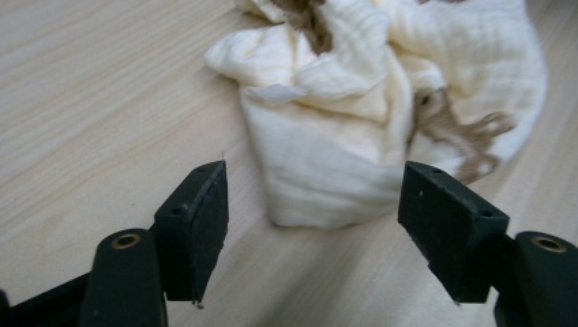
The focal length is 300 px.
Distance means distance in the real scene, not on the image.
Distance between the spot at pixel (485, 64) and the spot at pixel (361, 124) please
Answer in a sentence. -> The real-world distance between the spot at pixel (485, 64) and the spot at pixel (361, 124) is approximately 68 millimetres.
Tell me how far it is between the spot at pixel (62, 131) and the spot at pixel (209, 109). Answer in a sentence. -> Taking depth into account, the spot at pixel (62, 131) and the spot at pixel (209, 109) are 72 millimetres apart.
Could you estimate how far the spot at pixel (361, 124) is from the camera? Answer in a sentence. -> The estimated depth of the spot at pixel (361, 124) from the camera is 129 millimetres.
